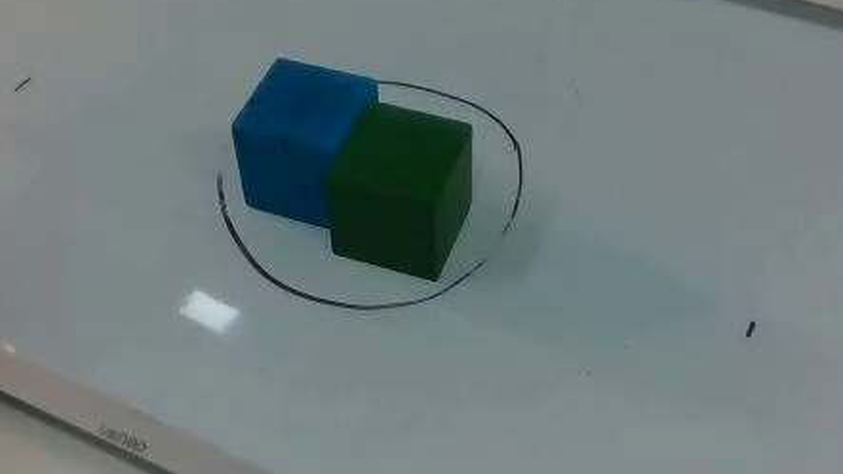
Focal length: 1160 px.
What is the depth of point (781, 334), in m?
0.474
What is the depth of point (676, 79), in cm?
58.2
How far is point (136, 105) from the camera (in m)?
0.590
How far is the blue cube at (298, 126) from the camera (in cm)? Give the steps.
Real size ≈ 6.9 cm
Edges: (266, 210), (322, 67)
Size in pixels = sqrt((322 - 266)^2 + (210 - 67)^2) = 154 px
Depth = focal length * real size / size in pixels = 1160 * 6.9 / 154 = 52.0 cm
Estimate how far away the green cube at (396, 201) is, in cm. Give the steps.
Real size ≈ 6.7 cm
Edges: (379, 265), (420, 113)
Size in pixels = sqrt((420 - 379)^2 + (265 - 113)^2) = 157 px
Depth = focal length * real size / size in pixels = 1160 * 6.7 / 157 = 49.5 cm
